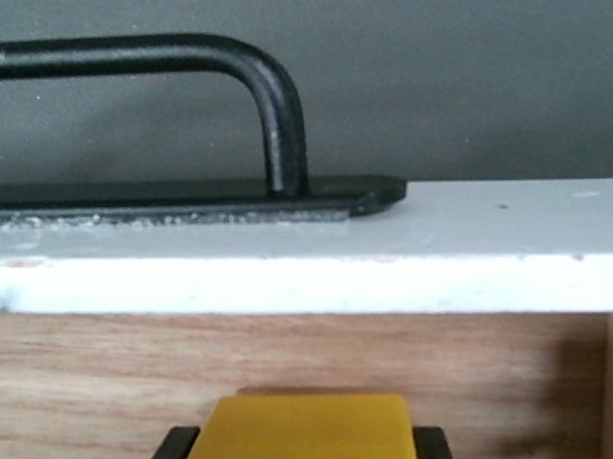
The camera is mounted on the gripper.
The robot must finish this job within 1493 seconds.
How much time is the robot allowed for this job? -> The robot is allowed 1493 seconds.
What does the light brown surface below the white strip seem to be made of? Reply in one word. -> Wood
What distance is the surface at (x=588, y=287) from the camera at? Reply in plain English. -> The depth of the surface at (x=588, y=287) is 0.089 m.
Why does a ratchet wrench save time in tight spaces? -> It lets you swing back and keep turning without lifting the tool off the bolt.
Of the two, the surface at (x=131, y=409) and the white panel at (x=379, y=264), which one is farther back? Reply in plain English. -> Between the surface at (x=131, y=409) and the white panel at (x=379, y=264), the object deeper in the scene is the surface at (x=131, y=409).
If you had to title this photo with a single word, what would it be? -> Handle
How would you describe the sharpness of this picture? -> Slightly soft and grainy
